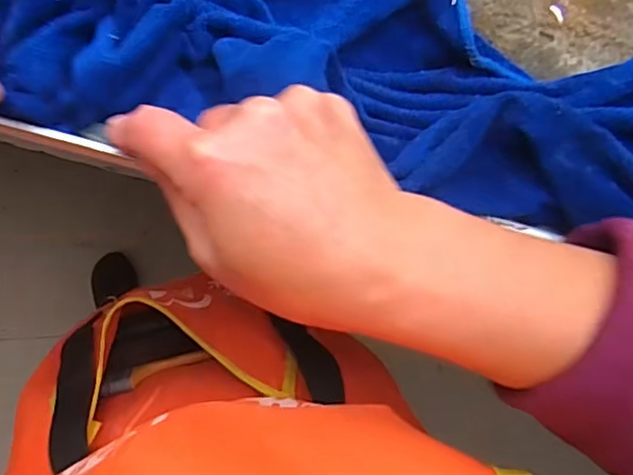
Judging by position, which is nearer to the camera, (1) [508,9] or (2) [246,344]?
(1) [508,9]

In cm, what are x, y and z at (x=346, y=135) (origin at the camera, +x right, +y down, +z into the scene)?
(1.0, -3.8, 21.6)

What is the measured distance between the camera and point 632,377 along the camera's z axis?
0.697 feet

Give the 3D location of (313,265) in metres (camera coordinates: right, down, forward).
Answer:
(-0.002, 0.008, 0.199)

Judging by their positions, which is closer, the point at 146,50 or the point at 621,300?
the point at 621,300

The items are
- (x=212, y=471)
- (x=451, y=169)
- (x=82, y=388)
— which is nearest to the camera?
(x=212, y=471)

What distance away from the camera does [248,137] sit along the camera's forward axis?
0.19 m

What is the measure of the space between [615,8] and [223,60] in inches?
8.77

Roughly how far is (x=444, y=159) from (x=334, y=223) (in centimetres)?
11.6

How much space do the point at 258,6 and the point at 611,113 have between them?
186 millimetres

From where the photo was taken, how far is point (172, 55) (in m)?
0.26

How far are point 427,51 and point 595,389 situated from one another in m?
0.18

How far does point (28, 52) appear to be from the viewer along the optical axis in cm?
23.6

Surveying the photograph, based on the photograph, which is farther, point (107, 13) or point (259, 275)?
point (107, 13)

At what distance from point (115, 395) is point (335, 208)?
0.30 m

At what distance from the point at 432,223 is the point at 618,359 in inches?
2.80

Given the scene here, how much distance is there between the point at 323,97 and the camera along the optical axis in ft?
0.71

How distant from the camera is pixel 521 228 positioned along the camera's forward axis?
322 mm

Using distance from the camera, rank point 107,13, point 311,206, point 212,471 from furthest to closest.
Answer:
point 107,13
point 212,471
point 311,206

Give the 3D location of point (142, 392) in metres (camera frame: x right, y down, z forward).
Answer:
(-0.126, 0.109, 0.421)

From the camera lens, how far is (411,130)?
11.86 inches

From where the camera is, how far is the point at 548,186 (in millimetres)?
308

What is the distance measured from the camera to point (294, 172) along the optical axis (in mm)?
196
